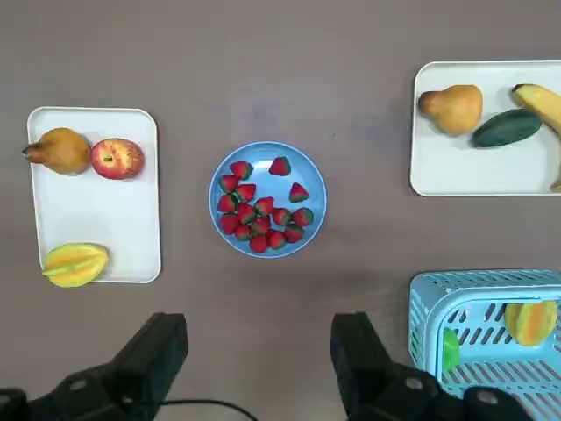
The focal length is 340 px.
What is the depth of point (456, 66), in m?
0.55
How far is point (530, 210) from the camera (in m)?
0.59
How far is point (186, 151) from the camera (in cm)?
58.4
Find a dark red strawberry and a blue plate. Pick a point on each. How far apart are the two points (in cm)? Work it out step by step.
Dark red strawberry: at (299, 195), depth ≈ 57.6 cm
Blue plate: at (259, 153), depth ≈ 57.4 cm
Offset across the image ≈ 9.6 cm
Depth offset = 57.6 − 57.4 = 0.2 cm
Straight-line distance = √(offset across the image² + depth offset²) = √(9.6² + 0.2²) = 9.6 cm
